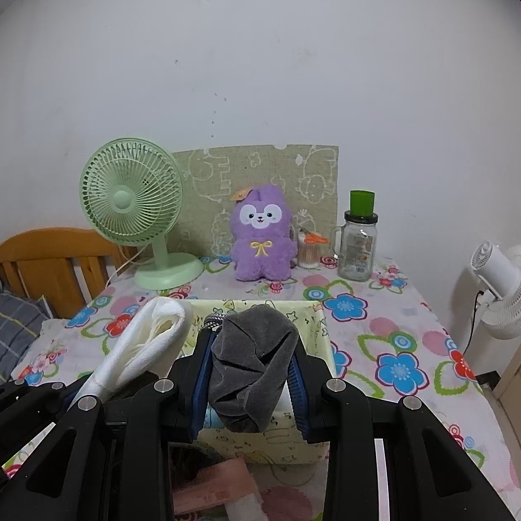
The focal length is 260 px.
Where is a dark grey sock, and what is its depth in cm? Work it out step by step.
Location: (256, 340)
Edges: (212, 357), (286, 379)
Size in pixels = sqrt((286 - 212)^2 + (379 - 357)^2) = 77 px
Real size: about 3.0 cm
Depth = focal length * real size / size in pixels = 260 * 3.0 / 77 = 10.1 cm
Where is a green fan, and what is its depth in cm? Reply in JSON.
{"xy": [131, 188], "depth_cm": 40.3}
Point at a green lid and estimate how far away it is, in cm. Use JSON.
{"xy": [362, 201], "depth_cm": 45.3}
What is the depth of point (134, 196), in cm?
40.8
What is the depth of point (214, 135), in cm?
55.4
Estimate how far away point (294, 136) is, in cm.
53.6
